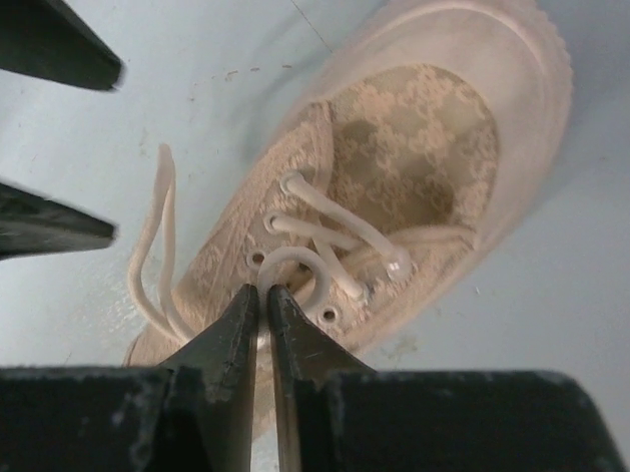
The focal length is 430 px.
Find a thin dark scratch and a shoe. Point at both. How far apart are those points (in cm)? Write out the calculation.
Thin dark scratch: at (321, 37), depth ≈ 18.8 cm
Shoe: at (392, 184), depth ≈ 16.5 cm
Difference across the image ≈ 7.2 cm
Depth difference = 18.8 - 16.5 = 2.3 cm
Total distance = √(difference across the image² + depth difference²) = √(7.2² + 2.3²) = 7.6 cm
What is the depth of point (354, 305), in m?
0.16
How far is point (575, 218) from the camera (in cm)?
17.7
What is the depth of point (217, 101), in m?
0.21
